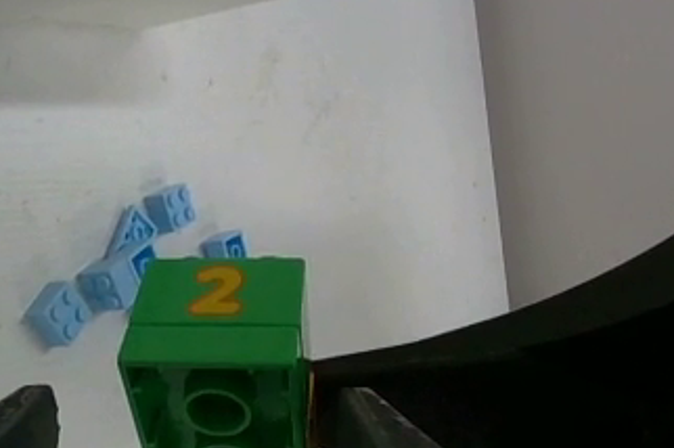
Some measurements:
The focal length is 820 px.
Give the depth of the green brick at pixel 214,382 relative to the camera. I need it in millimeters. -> 147 mm.
